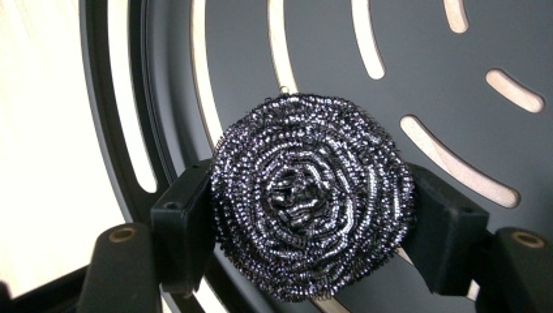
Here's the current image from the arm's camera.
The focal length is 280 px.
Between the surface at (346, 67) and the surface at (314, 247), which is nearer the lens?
surface at (314, 247)

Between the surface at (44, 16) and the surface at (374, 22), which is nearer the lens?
surface at (374, 22)

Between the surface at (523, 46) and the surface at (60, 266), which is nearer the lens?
surface at (523, 46)

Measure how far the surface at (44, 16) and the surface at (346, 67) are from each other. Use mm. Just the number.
169

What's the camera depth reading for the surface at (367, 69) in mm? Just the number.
127

